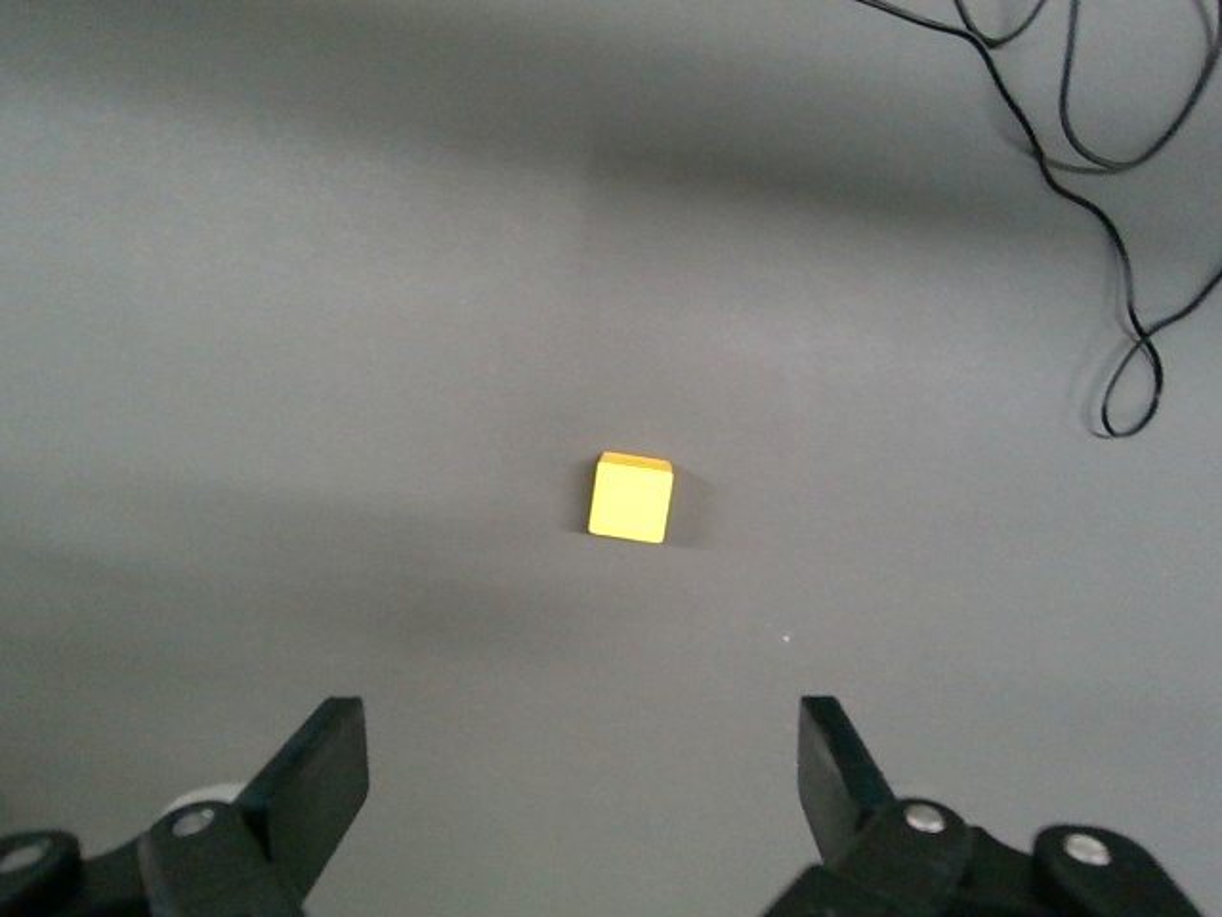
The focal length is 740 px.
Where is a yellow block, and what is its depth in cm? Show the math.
Location: (631, 507)
Opposite edges: (625, 537), (637, 458)
Span in the image = sqrt((637 - 625)**2 + (537 - 458)**2) = 80 px
Actual span ~ 5.4 cm
Depth = focal length * actual span / span in the image = 740 * 5.4 / 80 = 50.0 cm
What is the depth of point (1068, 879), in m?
0.09
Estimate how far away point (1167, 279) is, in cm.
51.3
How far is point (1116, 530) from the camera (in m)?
0.54
